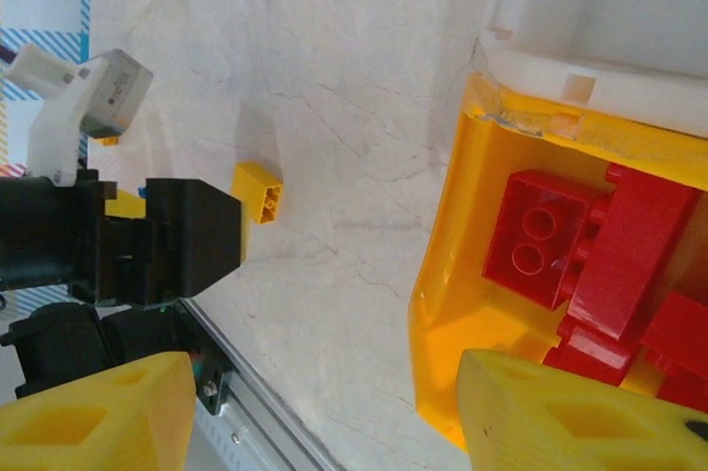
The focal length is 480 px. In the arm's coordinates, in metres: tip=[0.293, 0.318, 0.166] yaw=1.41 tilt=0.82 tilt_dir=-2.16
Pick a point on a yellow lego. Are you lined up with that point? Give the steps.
Yellow lego: pixel (256, 188)
Going straight down, the gripper lands at: (554, 248)
Offset right in the image ≈ -0.201 m
Offset up in the image ≈ 0.005 m
Image right, in the arm's axes = (cos(yaw), sin(yaw)) = (cos(1.41), sin(1.41)) = (0.160, 0.987)
Image up, in the arm's axes = (-sin(yaw), cos(yaw)) = (-0.987, 0.160)
Move = offset right × image right + offset up × image up = -0.201 × (0.160, 0.987) + 0.005 × (-0.987, 0.160) = (-0.037, -0.198) m
Goal = tip + move = (0.293, 0.318) + (-0.037, -0.198) = (0.256, 0.120) m
Length of the move = √((-0.037)² + (-0.198)²) = 0.201 m
Lined up (within 0.02 m)? 0.201 ≥ 0.02, so no
